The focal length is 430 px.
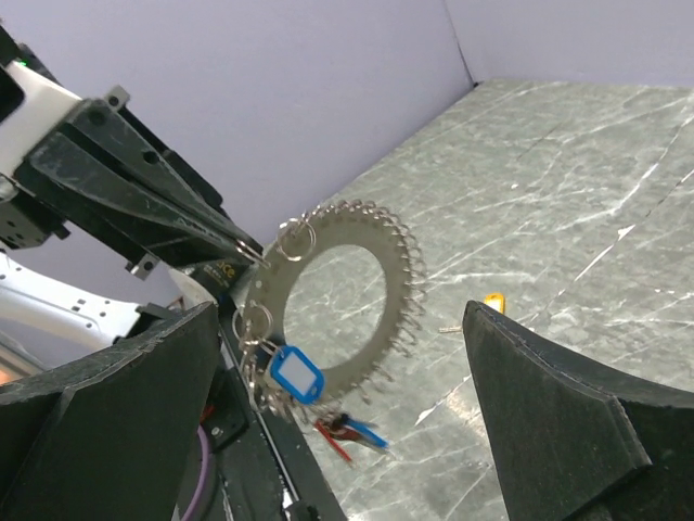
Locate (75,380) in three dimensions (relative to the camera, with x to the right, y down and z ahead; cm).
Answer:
(-5.4, 2.3, 8.1)

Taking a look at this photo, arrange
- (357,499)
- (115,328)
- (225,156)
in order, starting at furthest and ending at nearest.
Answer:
1. (225,156)
2. (115,328)
3. (357,499)

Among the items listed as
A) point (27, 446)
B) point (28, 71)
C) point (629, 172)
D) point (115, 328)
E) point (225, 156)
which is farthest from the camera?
point (225, 156)

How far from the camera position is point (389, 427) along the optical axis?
43.1 cm

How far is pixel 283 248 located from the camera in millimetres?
238

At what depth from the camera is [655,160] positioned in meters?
0.529

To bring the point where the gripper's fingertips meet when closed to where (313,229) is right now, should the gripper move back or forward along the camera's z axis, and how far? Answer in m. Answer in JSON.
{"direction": "forward", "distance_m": 0.093}

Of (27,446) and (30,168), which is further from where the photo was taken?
(30,168)

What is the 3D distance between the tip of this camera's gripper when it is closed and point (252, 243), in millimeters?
103

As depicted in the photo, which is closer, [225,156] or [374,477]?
[374,477]

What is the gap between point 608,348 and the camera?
0.387 metres

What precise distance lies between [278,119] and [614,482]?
0.797m

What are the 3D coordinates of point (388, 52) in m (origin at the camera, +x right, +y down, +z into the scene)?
(0.067, -0.408, 0.842)

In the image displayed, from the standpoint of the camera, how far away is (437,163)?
2.493 ft

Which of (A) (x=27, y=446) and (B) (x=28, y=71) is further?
(B) (x=28, y=71)

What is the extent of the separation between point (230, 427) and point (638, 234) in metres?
0.520

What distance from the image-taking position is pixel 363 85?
0.840 m

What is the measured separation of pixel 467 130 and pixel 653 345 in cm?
53.1

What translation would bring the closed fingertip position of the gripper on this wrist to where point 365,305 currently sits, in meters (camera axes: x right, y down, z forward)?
(0.020, 0.045, 0.429)

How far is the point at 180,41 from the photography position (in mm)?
665

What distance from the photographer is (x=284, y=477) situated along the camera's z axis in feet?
1.462

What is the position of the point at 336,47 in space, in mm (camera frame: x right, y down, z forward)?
(-34, -392, 788)

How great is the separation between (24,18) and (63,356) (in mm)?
529

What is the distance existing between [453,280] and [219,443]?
347 millimetres

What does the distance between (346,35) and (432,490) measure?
2.463ft

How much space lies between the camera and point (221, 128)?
2.431 ft

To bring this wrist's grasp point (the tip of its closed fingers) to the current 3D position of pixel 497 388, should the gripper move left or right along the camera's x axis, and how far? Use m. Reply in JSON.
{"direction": "right", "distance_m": 0.044}
